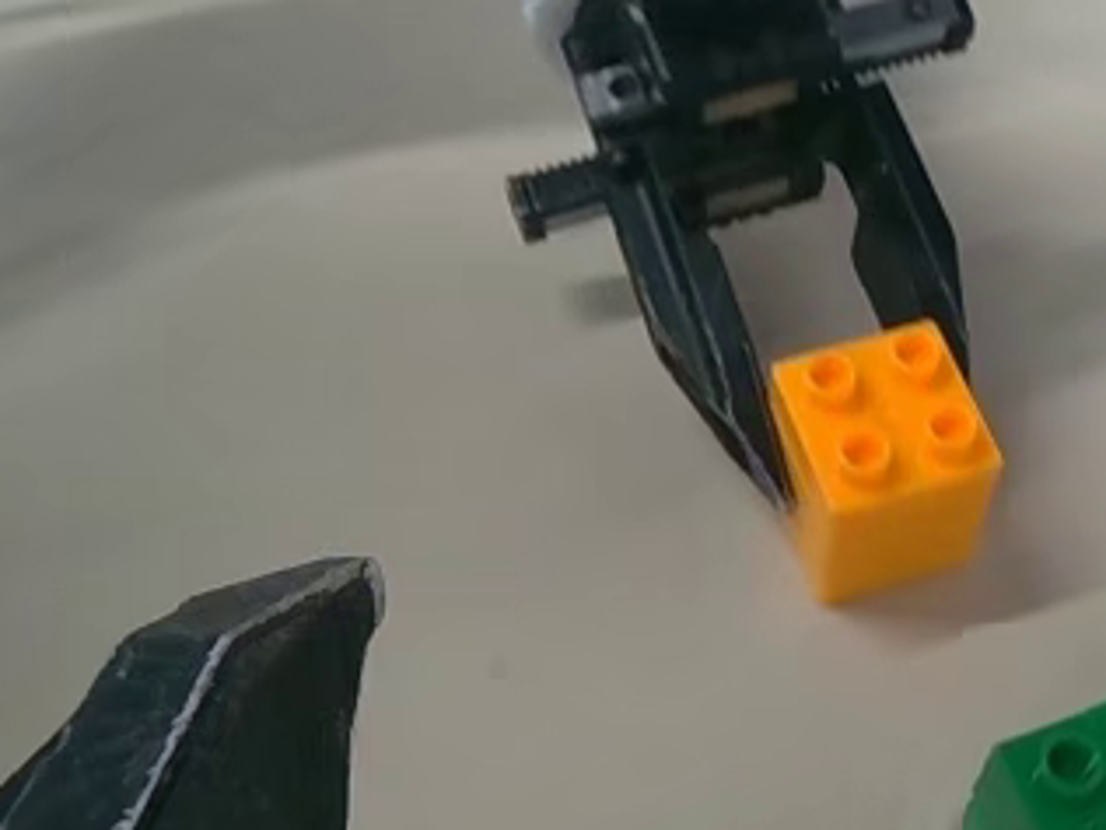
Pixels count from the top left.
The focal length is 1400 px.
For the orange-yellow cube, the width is 3 cm.
